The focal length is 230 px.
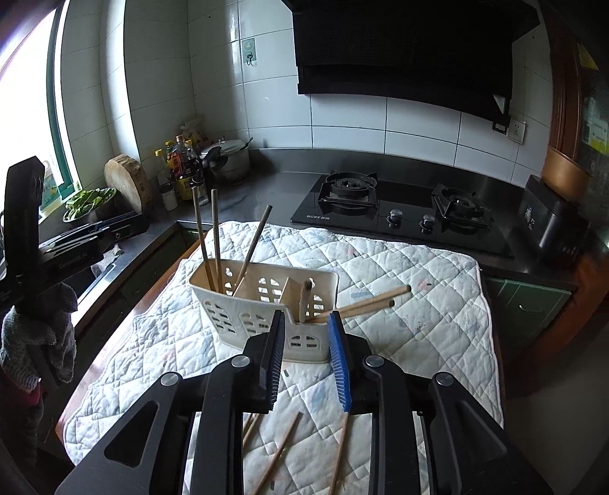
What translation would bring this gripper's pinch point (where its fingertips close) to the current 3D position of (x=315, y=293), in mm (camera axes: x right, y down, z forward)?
(16, 11, 195)

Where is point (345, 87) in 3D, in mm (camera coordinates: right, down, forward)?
(163, -678, 735)

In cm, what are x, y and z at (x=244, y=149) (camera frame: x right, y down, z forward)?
(-27.5, -50.8, 98.1)

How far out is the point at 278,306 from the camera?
0.260 meters

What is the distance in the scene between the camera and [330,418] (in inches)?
10.72

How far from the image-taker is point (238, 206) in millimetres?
834

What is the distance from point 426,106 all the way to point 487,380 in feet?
3.198

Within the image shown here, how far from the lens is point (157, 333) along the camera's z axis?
1.264 ft

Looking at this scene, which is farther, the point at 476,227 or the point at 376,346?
the point at 476,227

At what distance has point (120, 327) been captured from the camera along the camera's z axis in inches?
16.01

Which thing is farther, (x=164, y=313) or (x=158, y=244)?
(x=158, y=244)

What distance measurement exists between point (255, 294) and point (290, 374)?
0.136m

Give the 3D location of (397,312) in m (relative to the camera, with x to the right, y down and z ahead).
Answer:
(0.178, 0.100, 0.411)

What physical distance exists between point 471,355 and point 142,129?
1.334 metres

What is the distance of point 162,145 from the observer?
88.1 centimetres

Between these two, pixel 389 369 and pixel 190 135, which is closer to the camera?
pixel 389 369

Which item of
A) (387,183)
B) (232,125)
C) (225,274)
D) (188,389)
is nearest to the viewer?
(188,389)

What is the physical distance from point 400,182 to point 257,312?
92.7 centimetres

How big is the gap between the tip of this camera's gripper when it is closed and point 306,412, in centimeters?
23.6

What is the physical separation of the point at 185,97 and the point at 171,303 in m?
1.113

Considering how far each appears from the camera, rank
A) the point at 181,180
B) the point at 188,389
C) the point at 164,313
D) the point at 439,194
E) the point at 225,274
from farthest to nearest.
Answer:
1. the point at 181,180
2. the point at 439,194
3. the point at 164,313
4. the point at 225,274
5. the point at 188,389

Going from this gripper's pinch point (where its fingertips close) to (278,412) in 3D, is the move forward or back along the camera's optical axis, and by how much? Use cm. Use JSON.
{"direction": "forward", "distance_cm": 15.2}

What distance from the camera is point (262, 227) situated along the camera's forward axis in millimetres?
292

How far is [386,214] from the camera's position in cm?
72.9

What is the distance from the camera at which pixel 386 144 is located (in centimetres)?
89.5

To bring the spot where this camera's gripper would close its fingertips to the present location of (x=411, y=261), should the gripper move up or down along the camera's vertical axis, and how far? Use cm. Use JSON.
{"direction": "up", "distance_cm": 3.1}

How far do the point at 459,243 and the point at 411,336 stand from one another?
41.1 centimetres
